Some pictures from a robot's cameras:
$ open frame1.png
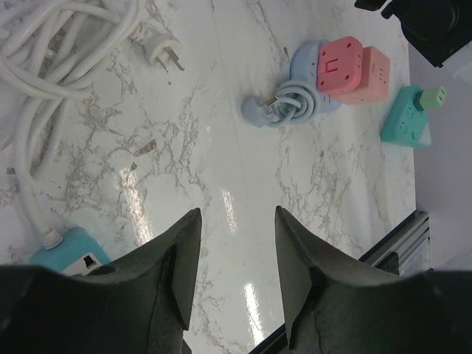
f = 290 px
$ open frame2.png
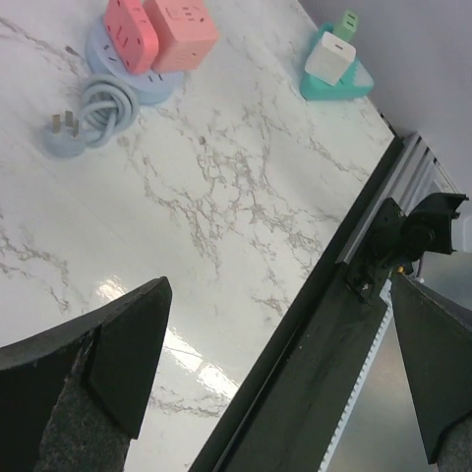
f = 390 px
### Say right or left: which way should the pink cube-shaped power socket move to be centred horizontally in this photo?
right

